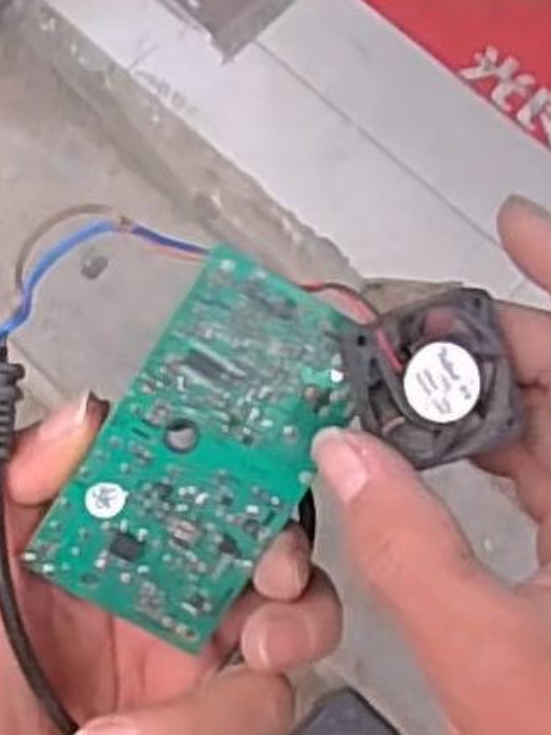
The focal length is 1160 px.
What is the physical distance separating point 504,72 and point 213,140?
14.02 inches

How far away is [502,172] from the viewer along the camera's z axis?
1299 mm

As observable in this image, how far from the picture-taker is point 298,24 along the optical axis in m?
1.334

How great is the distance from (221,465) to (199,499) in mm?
11

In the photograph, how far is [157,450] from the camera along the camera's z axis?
0.305 meters

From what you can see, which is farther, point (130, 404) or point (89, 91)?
point (89, 91)

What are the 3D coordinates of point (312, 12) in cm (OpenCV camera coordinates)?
(4.4, -41.9, 134.3)

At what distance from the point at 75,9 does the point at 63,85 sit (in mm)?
163

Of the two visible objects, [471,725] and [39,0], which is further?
[39,0]

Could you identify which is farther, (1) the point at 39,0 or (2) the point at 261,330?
(1) the point at 39,0

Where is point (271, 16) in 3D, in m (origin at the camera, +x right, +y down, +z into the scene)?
(-0.004, -0.415, 1.339)

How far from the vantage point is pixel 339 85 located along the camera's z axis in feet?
4.308

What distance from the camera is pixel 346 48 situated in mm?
1329

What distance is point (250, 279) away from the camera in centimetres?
29.5

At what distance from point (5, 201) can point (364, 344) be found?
3.920 feet

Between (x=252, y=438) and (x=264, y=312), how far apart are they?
3.4 centimetres

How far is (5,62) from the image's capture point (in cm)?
144.3

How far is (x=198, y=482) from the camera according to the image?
309mm

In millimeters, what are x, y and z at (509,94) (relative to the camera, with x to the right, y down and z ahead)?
(272, -319, 1350)

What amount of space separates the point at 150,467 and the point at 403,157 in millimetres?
1046

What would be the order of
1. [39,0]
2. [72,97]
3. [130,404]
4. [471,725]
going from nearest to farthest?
[471,725]
[130,404]
[39,0]
[72,97]

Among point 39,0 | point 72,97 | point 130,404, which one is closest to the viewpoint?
point 130,404

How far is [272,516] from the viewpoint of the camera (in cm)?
31.5
